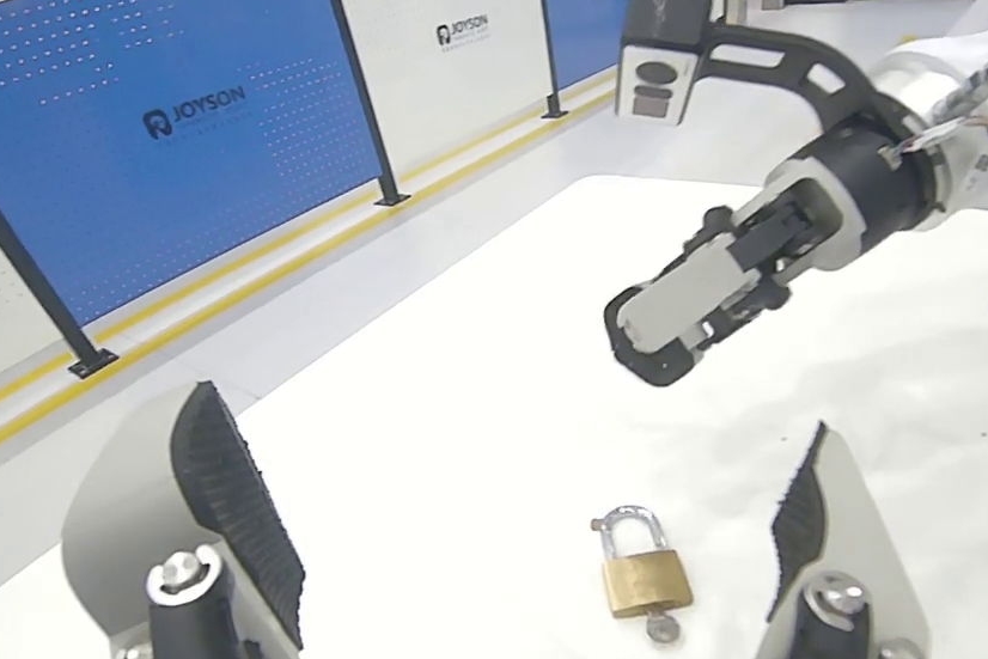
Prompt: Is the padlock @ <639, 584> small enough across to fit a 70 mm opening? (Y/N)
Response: Y

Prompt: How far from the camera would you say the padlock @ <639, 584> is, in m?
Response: Approx. 0.317 m

